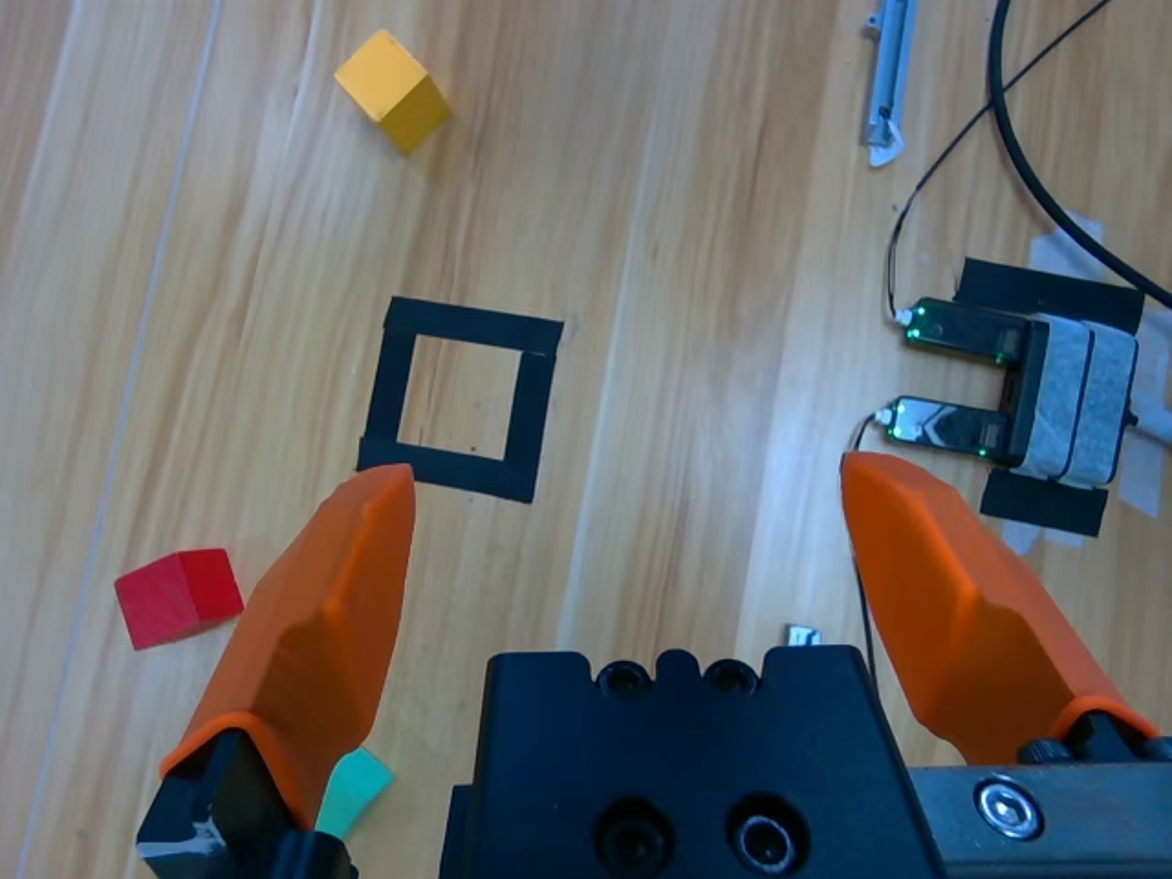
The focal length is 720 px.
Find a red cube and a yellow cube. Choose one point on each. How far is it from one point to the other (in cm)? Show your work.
Red cube: pixel (176, 597), depth ≈ 37.3 cm
Yellow cube: pixel (394, 88), depth ≈ 38.4 cm
Difference in the image plane ≈ 29.3 cm
Depth difference = 38.4 − 37.3 = 1.1 cm
Total distance = √(difference in the image plane² + depth difference²) = √(29.3² + 1.1²) = 29.3 cm
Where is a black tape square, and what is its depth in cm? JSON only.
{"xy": [460, 401], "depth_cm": 40.3}
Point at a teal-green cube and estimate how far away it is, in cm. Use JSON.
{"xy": [350, 793], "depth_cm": 36.4}
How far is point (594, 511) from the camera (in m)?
0.387
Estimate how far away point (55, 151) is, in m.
0.454
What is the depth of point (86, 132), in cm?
45.2
